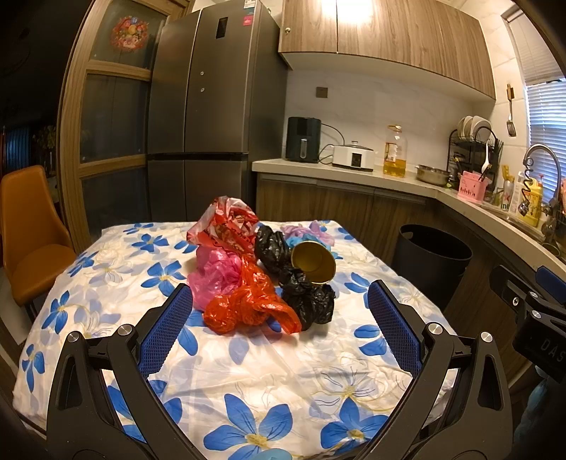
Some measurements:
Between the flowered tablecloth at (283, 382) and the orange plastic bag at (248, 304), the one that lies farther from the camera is the orange plastic bag.
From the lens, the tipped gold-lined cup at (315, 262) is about 34.9 centimetres away.
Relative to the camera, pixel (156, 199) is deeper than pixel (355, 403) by 103.1 centimetres.
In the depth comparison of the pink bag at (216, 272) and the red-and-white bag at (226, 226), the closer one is the pink bag.
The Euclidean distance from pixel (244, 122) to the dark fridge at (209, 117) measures 20.2 centimetres.
